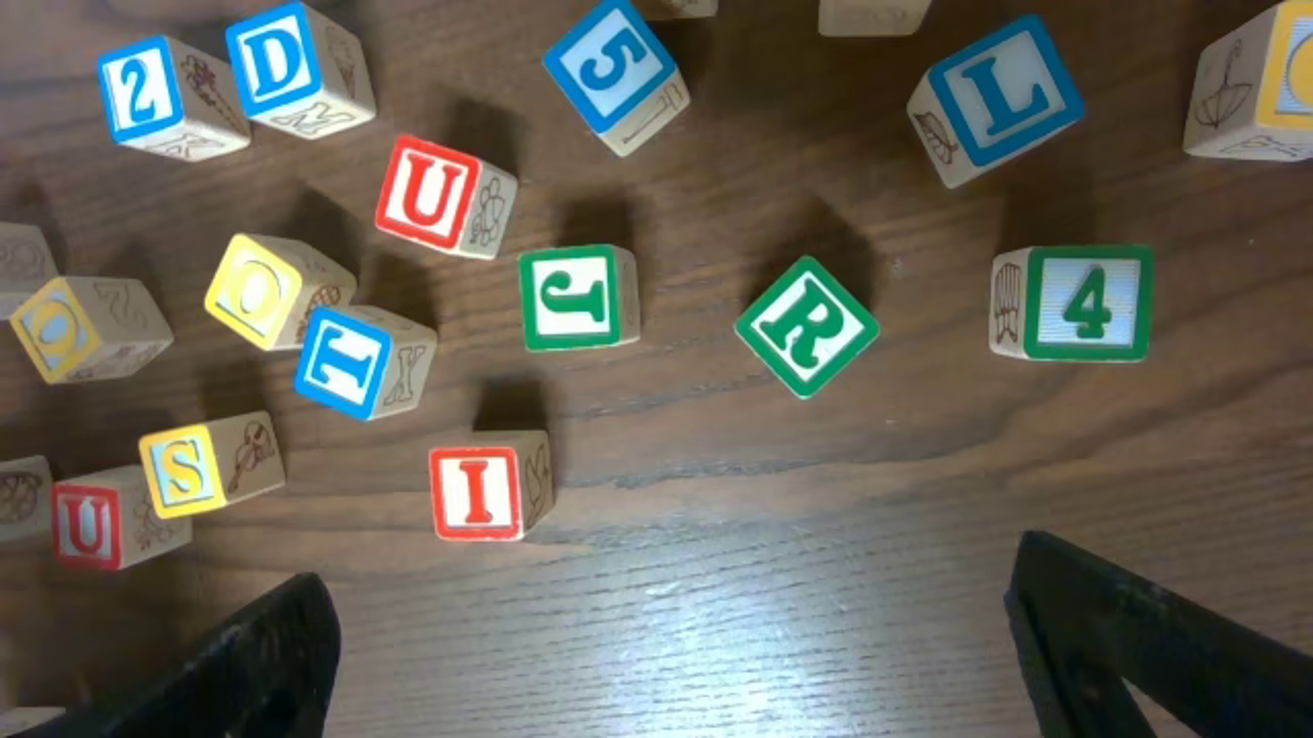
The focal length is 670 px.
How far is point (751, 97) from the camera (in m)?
0.213
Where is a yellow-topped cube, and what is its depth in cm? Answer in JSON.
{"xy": [280, 279], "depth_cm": 21.7}
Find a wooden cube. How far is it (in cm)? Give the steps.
Position in the image: (489, 474)
Endpoints: (431, 490), (551, 484)
Span in pixels = √((551 - 431)² + (490 - 484)²) = 120 px
True span ≈ 3.9 cm
Depth = focal length · true span / span in pixels = 670 · 3.9 / 120 = 21.8 cm
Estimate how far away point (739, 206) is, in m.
0.216
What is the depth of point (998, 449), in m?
0.207
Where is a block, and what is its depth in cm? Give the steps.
Position in the image: (996, 99)
Endpoints: (965, 50), (1020, 154)
Span in pixels = √((1020 - 965)² + (154 - 50)²) = 118 px
True span ≈ 3.1 cm
Depth = focal length · true span / span in pixels = 670 · 3.1 / 118 = 17.6 cm
